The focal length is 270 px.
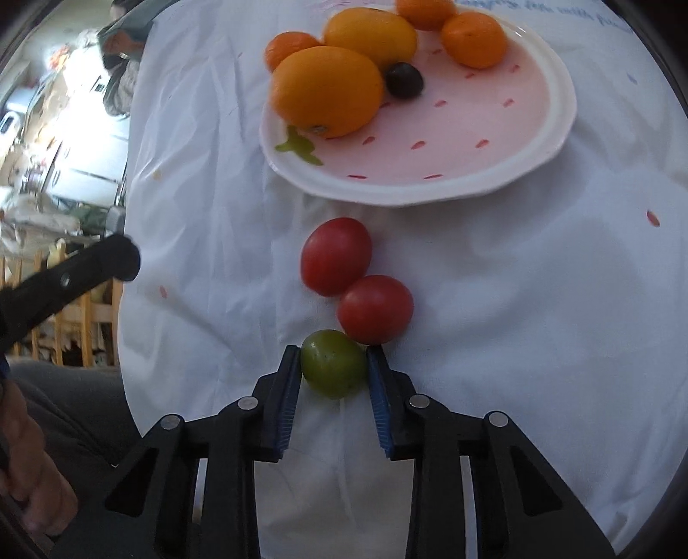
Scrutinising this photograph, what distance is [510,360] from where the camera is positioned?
0.086m

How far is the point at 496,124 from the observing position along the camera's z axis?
103 mm

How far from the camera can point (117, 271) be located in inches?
3.69

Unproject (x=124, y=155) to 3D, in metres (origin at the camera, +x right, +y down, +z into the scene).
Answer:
(-1.960, -1.222, 1.680)

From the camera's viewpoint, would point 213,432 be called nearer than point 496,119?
Yes

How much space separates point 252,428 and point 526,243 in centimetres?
12.3

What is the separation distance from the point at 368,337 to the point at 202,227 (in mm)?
144

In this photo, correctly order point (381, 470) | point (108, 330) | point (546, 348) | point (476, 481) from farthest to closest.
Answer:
point (108, 330) > point (381, 470) > point (546, 348) > point (476, 481)

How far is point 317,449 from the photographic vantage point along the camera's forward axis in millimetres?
116

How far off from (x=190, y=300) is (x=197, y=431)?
0.395 feet

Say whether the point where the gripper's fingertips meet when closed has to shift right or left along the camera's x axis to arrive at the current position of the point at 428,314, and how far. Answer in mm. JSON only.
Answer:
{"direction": "right", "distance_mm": 40}

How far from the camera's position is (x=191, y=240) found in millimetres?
172

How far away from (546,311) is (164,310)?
238mm

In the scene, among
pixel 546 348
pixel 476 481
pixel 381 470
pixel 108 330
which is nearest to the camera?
pixel 476 481

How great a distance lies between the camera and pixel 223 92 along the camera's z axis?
0.194 meters

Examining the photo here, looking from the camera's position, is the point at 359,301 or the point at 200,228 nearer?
the point at 359,301

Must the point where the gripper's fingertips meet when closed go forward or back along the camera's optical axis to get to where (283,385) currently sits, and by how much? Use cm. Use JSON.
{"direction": "back", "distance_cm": 4.0}

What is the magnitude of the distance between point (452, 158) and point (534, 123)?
0.170ft

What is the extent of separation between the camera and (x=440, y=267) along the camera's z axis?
4.36 inches

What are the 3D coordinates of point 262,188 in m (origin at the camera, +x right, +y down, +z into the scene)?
(-0.045, -0.063, 0.159)

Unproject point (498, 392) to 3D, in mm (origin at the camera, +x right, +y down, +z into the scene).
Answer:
(67, 43, 86)

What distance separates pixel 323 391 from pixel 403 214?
90 millimetres

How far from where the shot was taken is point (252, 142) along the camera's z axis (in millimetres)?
166

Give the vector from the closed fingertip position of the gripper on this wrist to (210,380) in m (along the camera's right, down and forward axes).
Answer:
(-0.082, 0.026, 0.023)

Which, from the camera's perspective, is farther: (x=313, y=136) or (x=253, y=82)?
(x=253, y=82)

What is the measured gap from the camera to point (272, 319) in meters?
0.147

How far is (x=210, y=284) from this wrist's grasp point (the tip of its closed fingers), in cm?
9.8
